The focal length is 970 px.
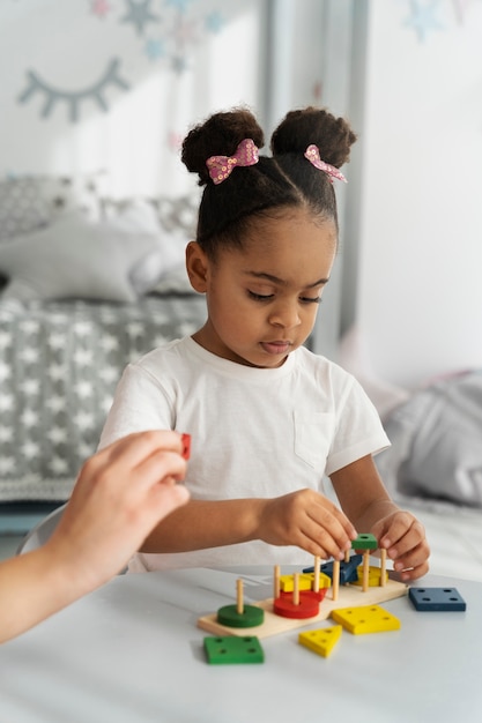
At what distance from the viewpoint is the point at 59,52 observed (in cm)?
399

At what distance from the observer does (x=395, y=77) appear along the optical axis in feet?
10.3

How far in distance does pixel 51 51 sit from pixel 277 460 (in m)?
3.23

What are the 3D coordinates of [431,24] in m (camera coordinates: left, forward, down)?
(-0.60, 3.06, -1.07)

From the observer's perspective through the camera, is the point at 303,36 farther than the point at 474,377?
Yes

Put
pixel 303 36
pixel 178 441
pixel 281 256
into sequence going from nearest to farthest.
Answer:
pixel 178 441 < pixel 281 256 < pixel 303 36

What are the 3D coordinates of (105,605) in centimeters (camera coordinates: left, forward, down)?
(12, 85, 22)

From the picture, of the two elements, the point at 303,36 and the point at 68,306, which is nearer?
the point at 68,306

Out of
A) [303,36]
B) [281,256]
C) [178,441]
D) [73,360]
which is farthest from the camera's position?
[303,36]

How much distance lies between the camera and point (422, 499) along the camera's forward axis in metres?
2.74

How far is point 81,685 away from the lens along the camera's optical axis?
2.29ft

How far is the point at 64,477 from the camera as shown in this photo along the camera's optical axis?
2.69 meters

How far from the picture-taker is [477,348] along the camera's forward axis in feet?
10.1

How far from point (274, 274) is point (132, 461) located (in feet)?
1.58

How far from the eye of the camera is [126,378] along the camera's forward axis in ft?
3.74

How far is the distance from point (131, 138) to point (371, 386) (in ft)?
5.58

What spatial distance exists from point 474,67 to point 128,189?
5.39 feet

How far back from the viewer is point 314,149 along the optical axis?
117cm

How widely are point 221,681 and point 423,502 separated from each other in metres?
2.07

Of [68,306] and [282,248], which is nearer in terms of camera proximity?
[282,248]

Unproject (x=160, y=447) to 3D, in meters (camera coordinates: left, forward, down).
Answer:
(0.05, 0.65, 0.06)

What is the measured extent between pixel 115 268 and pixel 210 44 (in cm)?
146

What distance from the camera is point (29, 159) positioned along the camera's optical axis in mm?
4004
